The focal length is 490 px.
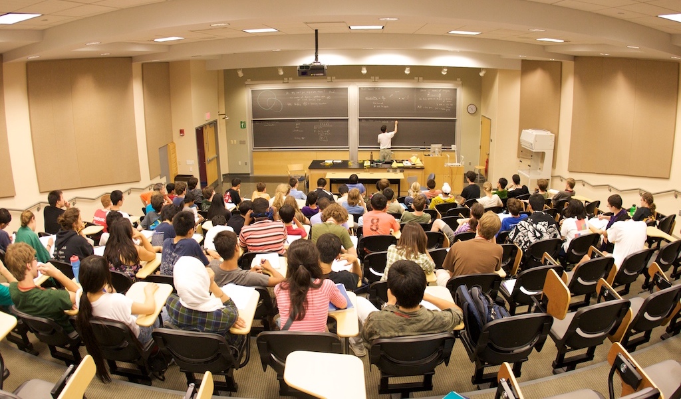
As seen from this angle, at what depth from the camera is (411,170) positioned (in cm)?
1234

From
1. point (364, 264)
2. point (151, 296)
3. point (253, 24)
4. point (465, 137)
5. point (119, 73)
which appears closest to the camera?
point (151, 296)

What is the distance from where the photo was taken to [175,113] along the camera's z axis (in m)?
11.8

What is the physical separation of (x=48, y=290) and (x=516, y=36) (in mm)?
7070

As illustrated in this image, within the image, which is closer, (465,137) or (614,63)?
(614,63)

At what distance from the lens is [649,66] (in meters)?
9.80

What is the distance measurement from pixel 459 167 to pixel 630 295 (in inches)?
286

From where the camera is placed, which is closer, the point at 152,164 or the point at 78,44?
the point at 78,44

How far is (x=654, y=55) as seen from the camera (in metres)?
8.31

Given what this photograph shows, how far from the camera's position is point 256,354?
4.26m

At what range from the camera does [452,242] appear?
5.96m

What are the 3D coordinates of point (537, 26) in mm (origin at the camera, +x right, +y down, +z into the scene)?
(2320, -2034, 5773)

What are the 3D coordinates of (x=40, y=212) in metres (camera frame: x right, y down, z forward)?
(-5.31, 0.24, 8.67)

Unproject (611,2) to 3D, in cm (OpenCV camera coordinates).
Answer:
(259, -189, 470)

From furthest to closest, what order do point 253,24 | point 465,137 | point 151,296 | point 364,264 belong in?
point 465,137, point 253,24, point 364,264, point 151,296

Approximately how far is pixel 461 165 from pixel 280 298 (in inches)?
387

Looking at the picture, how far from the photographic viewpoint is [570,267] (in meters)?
6.20

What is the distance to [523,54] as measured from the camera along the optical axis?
10070 millimetres

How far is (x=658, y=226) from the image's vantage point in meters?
6.88

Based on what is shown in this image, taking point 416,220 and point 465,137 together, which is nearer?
point 416,220

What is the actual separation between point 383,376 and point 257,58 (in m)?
9.74

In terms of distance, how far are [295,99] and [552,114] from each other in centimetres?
669

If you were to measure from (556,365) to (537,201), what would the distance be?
3.08 m
